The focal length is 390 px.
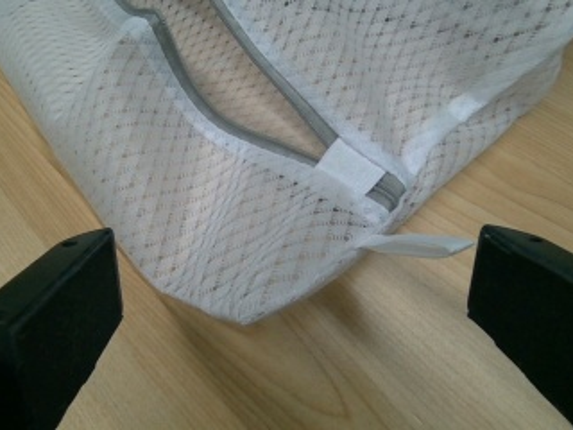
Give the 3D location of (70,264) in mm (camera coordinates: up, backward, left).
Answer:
(-9, -72, 41)

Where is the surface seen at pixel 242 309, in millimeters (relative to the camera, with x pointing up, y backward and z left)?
(-34, -139, 16)

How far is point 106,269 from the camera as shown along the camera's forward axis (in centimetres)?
8.4

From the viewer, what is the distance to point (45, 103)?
0.578ft

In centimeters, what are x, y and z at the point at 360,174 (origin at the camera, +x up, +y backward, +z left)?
(1.7, -16.8, -3.1)

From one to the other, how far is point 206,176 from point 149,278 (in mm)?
49

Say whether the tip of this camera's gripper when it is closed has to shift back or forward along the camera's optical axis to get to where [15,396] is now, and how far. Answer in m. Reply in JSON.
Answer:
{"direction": "back", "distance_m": 0.057}

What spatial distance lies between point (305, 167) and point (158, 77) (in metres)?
0.080

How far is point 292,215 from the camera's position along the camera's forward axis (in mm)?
155

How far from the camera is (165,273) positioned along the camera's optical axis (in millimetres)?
144

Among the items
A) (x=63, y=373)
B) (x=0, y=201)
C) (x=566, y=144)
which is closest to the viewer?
(x=63, y=373)

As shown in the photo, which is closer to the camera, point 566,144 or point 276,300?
point 276,300

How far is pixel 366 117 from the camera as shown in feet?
0.594

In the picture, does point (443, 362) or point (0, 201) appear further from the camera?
point (0, 201)

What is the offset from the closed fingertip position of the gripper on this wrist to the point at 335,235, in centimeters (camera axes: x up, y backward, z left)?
(-0.1, -3.6, -1.7)

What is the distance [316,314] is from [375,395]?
32 mm

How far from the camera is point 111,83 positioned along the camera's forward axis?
16.7 cm

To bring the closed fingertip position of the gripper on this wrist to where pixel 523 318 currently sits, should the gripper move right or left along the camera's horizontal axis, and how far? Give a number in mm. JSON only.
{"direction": "right", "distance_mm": 46}

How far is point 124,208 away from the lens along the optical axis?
152mm

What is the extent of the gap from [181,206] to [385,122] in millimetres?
100

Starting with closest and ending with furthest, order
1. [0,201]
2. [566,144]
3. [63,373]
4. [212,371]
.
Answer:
1. [63,373]
2. [212,371]
3. [0,201]
4. [566,144]

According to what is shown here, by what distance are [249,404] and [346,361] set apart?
3.6cm

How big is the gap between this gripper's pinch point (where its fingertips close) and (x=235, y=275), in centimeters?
3.8

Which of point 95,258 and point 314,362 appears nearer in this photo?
point 95,258

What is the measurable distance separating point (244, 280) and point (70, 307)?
0.248 feet

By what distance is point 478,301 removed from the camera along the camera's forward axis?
3.64 inches

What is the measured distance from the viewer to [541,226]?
0.555 ft
